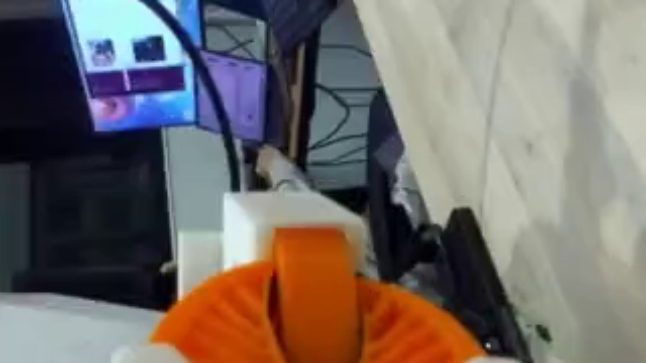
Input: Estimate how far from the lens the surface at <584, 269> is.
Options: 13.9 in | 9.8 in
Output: 13.9 in
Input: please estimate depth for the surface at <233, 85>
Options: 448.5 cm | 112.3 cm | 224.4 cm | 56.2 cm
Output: 224.4 cm
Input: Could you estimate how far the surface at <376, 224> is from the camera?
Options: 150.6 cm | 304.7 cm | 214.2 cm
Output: 150.6 cm
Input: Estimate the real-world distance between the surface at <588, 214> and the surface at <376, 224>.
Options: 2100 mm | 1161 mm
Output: 1161 mm
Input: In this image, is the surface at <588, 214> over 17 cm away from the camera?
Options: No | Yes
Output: Yes
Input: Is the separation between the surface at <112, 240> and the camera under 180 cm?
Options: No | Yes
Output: No
